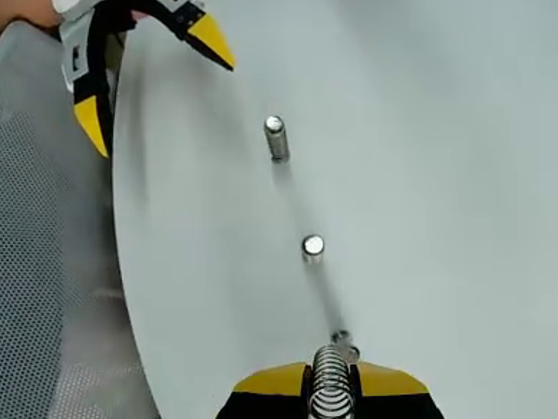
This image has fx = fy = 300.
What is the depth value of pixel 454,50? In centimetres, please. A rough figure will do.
30 cm

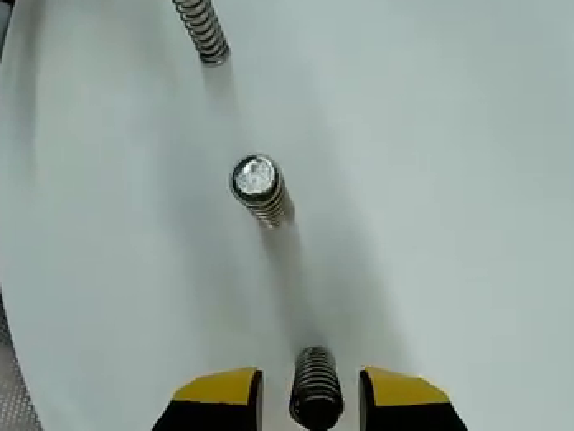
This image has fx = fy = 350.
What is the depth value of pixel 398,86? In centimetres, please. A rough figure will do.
17 cm

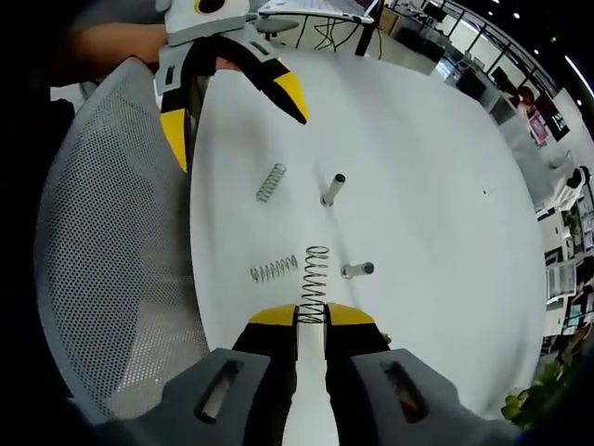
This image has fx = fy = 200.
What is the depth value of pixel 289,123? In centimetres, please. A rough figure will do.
28 cm

